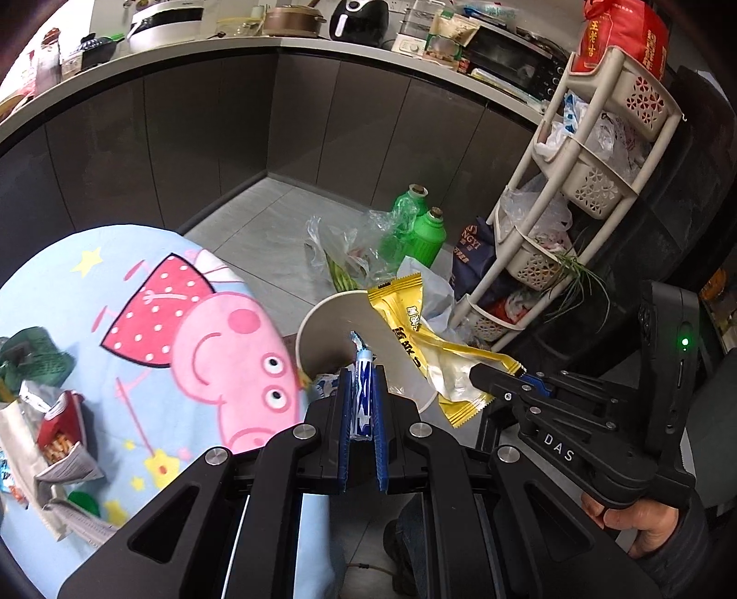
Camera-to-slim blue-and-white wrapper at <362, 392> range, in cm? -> about 10.8 centimeters
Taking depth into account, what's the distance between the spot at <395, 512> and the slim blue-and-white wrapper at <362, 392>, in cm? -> about 74.5 centimeters
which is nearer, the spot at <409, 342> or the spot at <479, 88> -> the spot at <409, 342>
